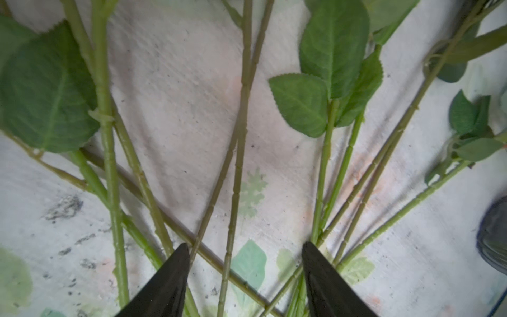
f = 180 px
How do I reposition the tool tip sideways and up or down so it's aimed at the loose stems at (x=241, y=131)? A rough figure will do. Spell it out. zero centimetres left, five centimetres up
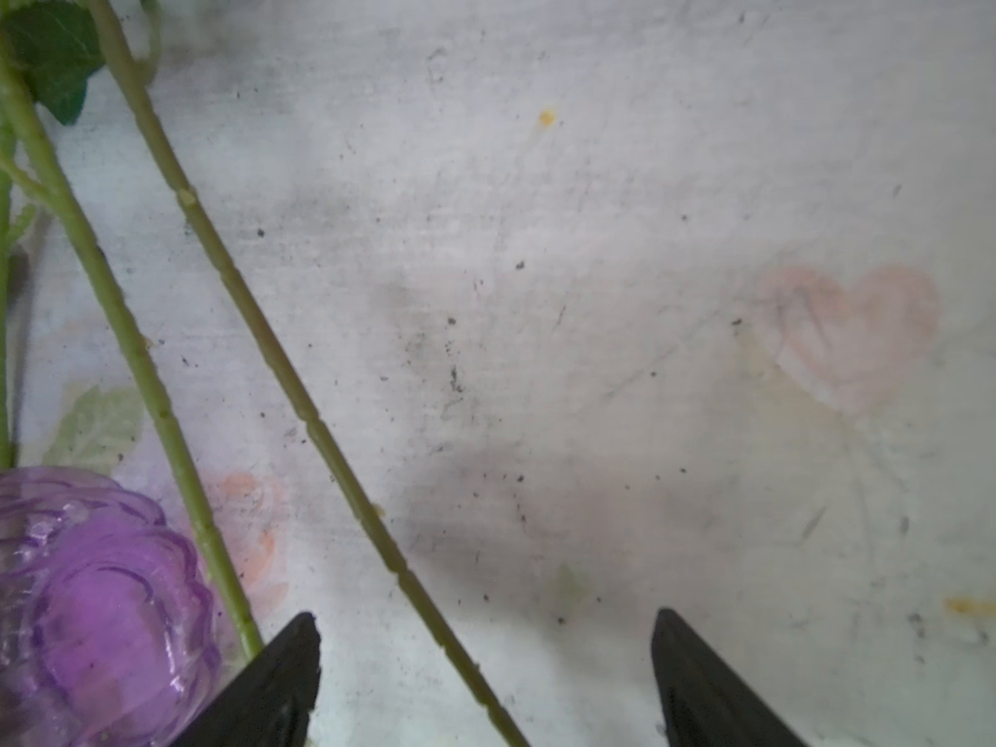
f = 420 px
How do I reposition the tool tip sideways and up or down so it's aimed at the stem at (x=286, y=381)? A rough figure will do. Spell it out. six centimetres left, three centimetres up
